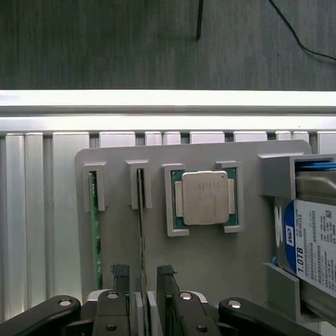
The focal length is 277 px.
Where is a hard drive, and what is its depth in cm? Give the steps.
Pixel: (318, 237)
Opposite edges: (314, 164), (314, 312)
Span in the image = 312 - 164 = 148 px
Physical span ≈ 10.6 cm
Distance from the camera = focal length · physical span / span in the image = 277 · 10.6 / 148 = 19.8 cm
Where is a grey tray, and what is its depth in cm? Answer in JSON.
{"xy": [116, 161], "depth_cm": 23.3}
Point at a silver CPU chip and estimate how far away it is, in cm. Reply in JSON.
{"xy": [205, 198], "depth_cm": 22.3}
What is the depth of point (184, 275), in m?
0.236
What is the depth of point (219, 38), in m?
1.115
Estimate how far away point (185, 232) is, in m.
0.224
